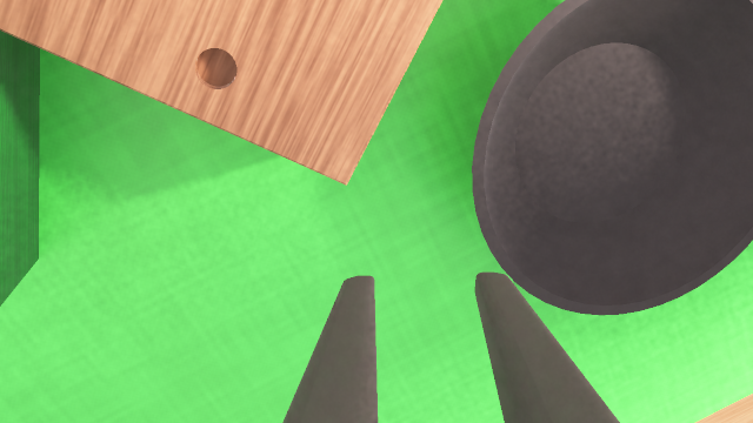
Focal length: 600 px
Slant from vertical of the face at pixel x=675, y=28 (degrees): 42
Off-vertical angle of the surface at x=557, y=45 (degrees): 41
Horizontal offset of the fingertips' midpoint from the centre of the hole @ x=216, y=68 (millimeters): 55
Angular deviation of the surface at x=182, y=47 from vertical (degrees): 90
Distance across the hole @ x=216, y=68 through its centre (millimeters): 11
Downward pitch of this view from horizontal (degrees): 67
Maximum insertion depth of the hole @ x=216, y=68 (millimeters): 5
